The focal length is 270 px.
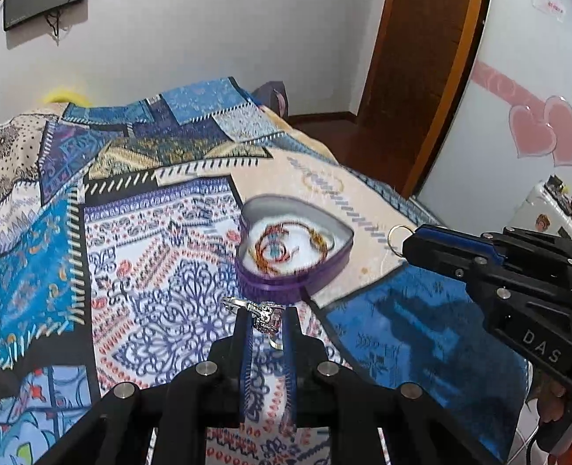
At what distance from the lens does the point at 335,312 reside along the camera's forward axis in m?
0.198

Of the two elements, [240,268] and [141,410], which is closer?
[141,410]

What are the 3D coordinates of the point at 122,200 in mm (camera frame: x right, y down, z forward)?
(-168, -35, 241)

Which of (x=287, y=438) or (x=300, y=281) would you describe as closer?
(x=287, y=438)

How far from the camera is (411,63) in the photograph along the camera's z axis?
144.7cm

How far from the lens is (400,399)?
62 millimetres

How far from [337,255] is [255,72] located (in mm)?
1565

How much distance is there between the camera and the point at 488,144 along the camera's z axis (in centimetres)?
83.4

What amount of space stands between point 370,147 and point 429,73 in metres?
0.736

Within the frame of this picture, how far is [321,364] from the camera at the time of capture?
3.13 inches

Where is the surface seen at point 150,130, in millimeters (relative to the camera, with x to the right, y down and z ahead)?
(-320, -249, 556)

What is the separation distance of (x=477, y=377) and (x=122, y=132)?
0.738 metres

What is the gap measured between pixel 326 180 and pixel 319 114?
1.862 meters

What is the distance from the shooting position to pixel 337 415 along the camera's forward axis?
5.9 cm

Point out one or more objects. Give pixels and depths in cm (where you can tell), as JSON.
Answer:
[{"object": "heart-shaped tin", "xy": [294, 246], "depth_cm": 22.3}, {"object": "silver charm ring", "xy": [265, 315]}]

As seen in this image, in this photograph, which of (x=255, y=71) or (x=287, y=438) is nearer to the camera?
(x=287, y=438)

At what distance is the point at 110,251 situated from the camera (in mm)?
208

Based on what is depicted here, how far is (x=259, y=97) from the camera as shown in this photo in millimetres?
1363
